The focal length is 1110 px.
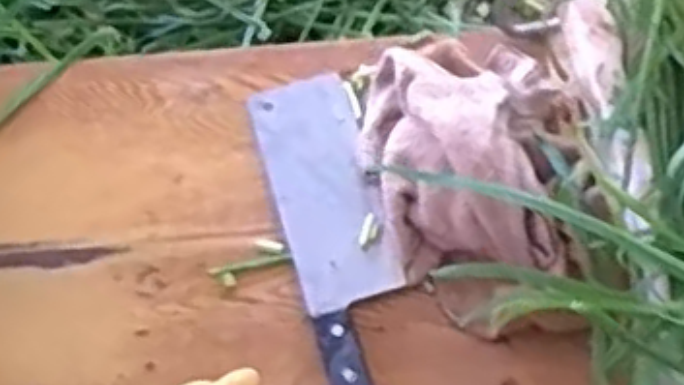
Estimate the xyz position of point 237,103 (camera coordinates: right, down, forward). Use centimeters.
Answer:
(-7.3, -6.2, 77.8)

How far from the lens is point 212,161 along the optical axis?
76.0cm

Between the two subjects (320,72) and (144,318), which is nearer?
(144,318)

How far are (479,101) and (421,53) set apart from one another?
8.7cm

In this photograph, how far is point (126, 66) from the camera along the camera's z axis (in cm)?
79.5

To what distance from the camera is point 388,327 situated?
0.72 meters

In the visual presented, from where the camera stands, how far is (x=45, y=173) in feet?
2.49

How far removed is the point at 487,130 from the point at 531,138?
44 mm

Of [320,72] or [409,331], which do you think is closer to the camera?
[409,331]

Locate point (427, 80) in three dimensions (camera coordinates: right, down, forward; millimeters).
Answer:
(56, -73, 734)

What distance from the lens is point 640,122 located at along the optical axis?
645mm

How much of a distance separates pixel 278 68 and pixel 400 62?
10.5cm

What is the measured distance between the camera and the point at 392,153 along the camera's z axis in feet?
2.38

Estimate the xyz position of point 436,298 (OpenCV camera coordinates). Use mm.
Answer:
(62, 70, 725)

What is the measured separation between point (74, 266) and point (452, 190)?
0.25 meters

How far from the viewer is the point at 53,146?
0.77 metres

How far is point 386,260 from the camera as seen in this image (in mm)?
726

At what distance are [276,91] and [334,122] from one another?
0.163 ft

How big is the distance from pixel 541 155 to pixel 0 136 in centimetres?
37.1

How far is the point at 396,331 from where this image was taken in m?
0.72
